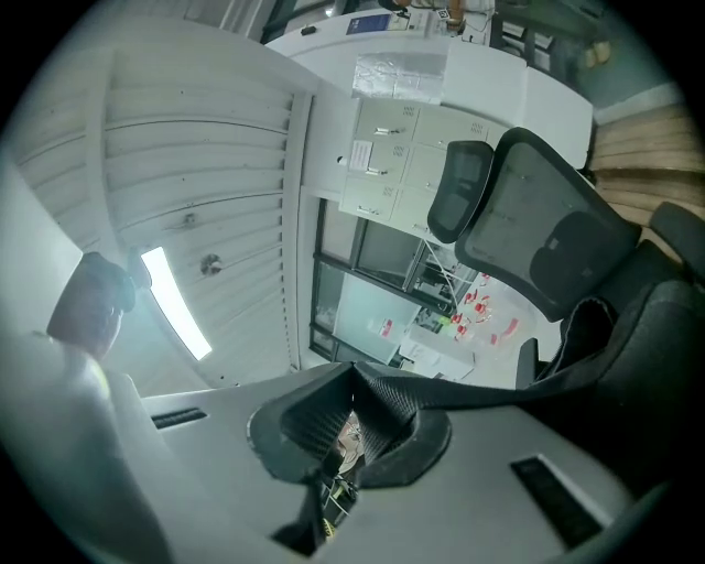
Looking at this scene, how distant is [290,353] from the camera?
12.575 feet

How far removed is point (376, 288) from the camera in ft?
7.834

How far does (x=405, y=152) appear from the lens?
3.023 ft

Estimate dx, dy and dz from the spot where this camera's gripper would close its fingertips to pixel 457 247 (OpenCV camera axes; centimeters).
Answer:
(43.8, -19.3, 50.8)

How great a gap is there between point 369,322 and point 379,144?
1.756 meters

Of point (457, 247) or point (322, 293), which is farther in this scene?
point (322, 293)

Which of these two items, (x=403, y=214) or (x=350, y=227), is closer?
(x=403, y=214)

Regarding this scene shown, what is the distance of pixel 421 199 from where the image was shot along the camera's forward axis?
102.7 cm

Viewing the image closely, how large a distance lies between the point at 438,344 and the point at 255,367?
3.154 m

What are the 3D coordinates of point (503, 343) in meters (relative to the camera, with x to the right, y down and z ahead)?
(1.251, 0.513, 1.056)

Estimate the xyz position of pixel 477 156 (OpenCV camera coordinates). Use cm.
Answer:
(35.3, -35.3, 34.2)

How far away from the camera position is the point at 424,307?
213.9 centimetres

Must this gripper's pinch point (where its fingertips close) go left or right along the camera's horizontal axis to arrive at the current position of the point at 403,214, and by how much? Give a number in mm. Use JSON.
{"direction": "right", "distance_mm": 371}

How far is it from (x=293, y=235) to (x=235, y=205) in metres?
0.867

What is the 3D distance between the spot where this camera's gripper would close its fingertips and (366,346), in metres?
3.205

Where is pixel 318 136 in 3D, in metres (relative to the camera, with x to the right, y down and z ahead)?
(-0.381, -1.634, 1.511)

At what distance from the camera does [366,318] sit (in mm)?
2743

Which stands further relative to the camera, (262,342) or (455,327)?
(262,342)

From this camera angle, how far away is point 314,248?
2.608m

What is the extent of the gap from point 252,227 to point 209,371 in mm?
2109

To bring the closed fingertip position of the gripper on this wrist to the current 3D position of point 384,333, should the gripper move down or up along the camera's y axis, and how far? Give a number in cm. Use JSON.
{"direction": "down", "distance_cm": 54.9}

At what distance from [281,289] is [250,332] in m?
0.866

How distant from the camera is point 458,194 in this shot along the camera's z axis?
1.544 feet

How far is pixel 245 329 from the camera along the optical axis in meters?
2.232

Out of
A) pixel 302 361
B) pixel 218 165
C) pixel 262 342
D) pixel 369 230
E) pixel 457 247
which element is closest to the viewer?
pixel 457 247

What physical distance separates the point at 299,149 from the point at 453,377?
126.37 inches

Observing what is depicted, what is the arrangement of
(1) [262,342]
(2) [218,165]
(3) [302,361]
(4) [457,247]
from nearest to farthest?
(4) [457,247]
(2) [218,165]
(1) [262,342]
(3) [302,361]
